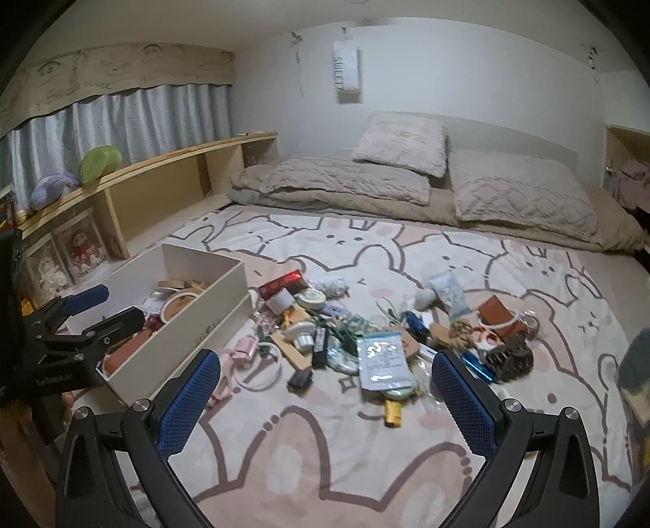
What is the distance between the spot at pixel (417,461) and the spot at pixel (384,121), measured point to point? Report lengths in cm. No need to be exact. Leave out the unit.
116
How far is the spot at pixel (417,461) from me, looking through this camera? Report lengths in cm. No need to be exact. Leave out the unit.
22
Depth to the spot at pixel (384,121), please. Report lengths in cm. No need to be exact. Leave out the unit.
93
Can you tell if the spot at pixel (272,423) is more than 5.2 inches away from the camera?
Yes.
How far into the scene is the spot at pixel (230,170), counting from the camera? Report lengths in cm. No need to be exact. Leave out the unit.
109
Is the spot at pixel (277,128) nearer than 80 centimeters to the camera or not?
No.
